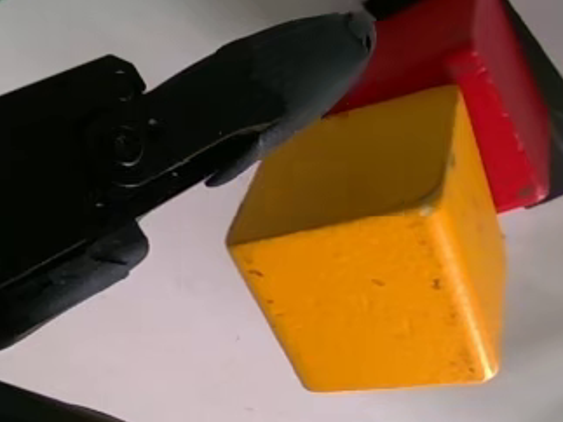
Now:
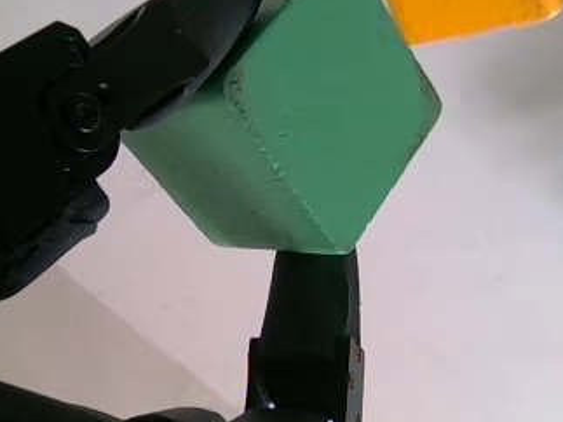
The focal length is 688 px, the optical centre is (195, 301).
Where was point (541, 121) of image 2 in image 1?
[457, 389]
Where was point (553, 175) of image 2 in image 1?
out of view
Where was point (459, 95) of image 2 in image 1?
hidden
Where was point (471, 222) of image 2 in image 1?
out of view
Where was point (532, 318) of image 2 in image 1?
out of view
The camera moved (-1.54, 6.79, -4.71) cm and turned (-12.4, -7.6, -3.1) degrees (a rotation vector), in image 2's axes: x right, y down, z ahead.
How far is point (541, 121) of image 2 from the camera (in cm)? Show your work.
In image 1: (457, 389)
Lens distortion: small
Without the rotation = (457, 389) rotated by (12.4, 7.6, 3.1) degrees = (564, 258)
Parallax in y = 258 - 121 = 137 px
Pixels from centre = 258 - 301 = -43 px
Depth = (focal length · move down - pixels from centre · move ahead) / parallax = (688 · 6.79 - (-43) · (-4.71)) / 137 = (4671.52 - 202.53) / 137 = 4468.99 / 137 = 32.6 cm
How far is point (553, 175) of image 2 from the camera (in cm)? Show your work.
In image 1: out of view, so can't triangulate
Estimated depth ≈ 34.1 cm
